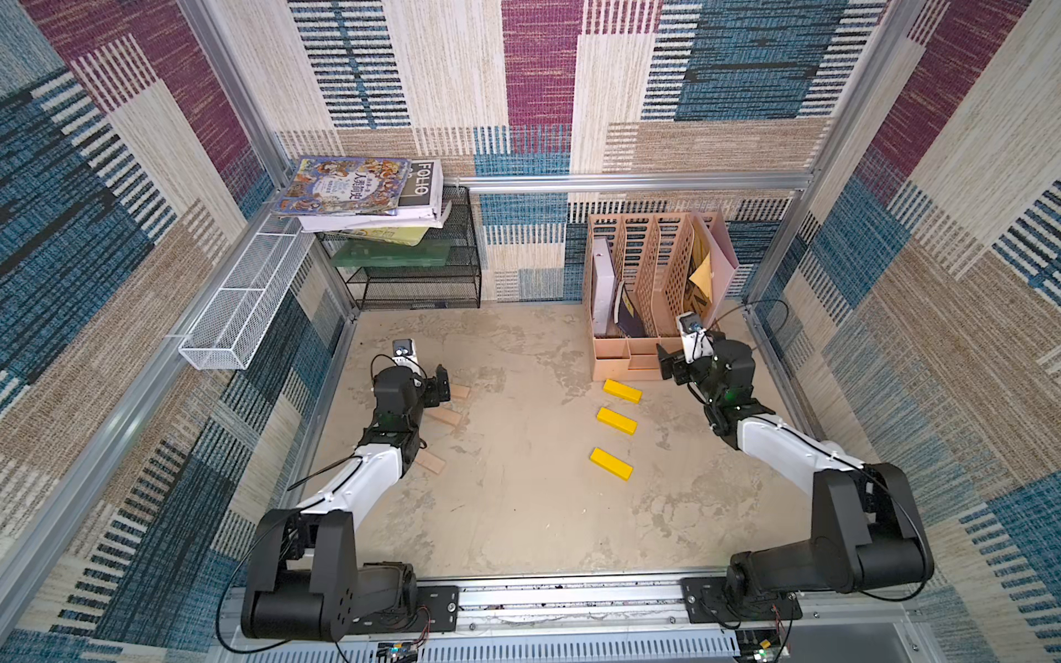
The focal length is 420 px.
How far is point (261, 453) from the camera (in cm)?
86.2
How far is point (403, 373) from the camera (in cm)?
69.8
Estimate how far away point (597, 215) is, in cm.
105.0
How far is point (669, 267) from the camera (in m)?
1.17
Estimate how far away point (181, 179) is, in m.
0.68
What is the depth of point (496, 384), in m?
1.06
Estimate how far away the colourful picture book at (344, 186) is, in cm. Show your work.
Physical span ≈ 23.8 cm
Edge pixels: (283, 186), (404, 186)
Span in pixels = 404 − 283 = 121 px
Depth = focal length × physical span ÷ span in pixels = 420 × 23.8 ÷ 121 = 82.6 cm
